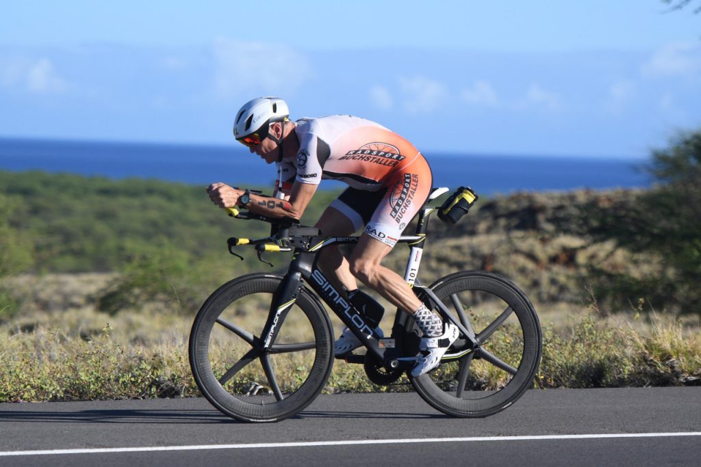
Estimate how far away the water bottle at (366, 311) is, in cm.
1264.8
